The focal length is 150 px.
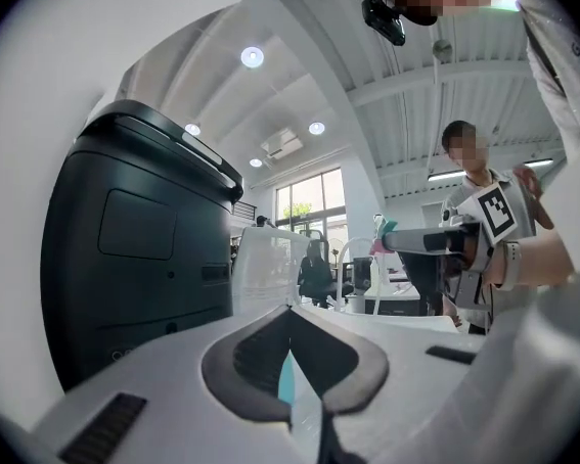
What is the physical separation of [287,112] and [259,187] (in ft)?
11.88

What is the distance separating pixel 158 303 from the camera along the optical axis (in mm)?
244

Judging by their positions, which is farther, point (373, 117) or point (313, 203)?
point (313, 203)

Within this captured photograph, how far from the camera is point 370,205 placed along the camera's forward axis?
14.708 feet

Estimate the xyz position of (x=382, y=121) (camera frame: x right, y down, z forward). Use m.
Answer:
(1.326, -1.585, 1.748)

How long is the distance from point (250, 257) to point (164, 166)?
494 millimetres

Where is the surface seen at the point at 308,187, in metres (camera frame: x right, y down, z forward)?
(0.737, -1.775, 5.997)

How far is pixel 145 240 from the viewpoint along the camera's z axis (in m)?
0.24

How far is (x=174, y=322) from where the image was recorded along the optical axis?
0.27 m

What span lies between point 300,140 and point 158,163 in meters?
5.79

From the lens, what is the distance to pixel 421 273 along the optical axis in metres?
0.19

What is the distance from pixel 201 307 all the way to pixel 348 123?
2195mm

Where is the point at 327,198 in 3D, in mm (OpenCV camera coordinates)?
(1382, -1214, 5493)

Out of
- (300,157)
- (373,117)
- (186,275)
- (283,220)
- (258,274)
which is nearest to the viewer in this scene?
(186,275)

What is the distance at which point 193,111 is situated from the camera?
367.6cm

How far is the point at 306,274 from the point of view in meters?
1.78

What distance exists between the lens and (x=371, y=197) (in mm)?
4484

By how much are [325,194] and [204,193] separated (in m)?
5.54

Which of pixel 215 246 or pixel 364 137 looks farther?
pixel 364 137

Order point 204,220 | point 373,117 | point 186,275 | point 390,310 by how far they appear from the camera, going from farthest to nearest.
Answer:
point 373,117
point 390,310
point 204,220
point 186,275

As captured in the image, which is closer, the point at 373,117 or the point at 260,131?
the point at 373,117

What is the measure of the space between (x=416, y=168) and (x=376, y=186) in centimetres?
92.8

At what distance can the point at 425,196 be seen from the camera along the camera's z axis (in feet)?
11.95
